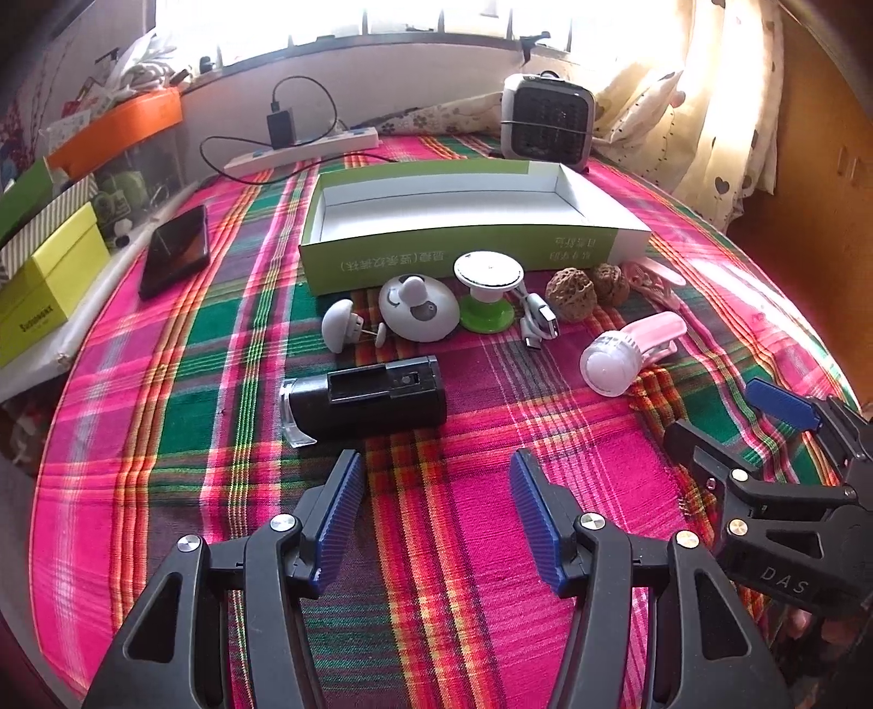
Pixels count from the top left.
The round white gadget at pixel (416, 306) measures 3.9 centimeters across.
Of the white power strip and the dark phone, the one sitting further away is the white power strip.
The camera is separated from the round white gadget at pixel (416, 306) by 15.8 centimeters.
